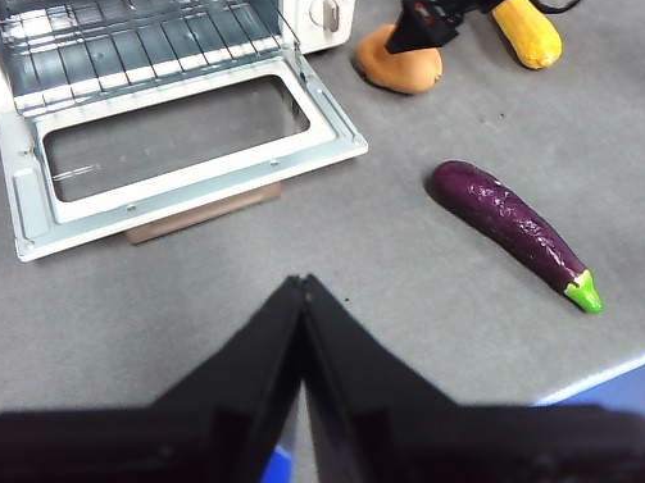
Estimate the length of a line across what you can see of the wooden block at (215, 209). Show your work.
Physical size ≈ 13.7 cm
Edge pixels: (128, 238), (280, 189)
Size in pixels = √((280 − 128)² + (238 − 189)²) = 160 px
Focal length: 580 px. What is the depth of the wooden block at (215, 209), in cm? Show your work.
Distance = focal length × physical size ÷ size in pixels = 580 × 13.7 ÷ 160 = 49.7 cm
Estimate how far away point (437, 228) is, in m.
0.512
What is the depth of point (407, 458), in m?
0.051
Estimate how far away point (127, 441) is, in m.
0.053
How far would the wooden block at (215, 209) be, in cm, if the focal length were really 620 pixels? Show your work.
Distance = focal length × physical size ÷ size in pixels = 620 × 13.7 ÷ 160 = 53.1 cm
